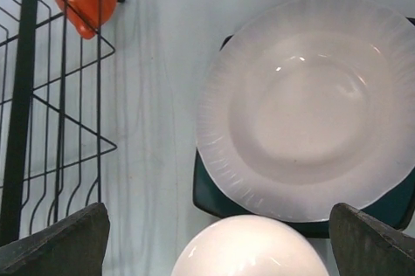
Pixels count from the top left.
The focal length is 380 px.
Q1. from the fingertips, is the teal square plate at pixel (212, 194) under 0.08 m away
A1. no

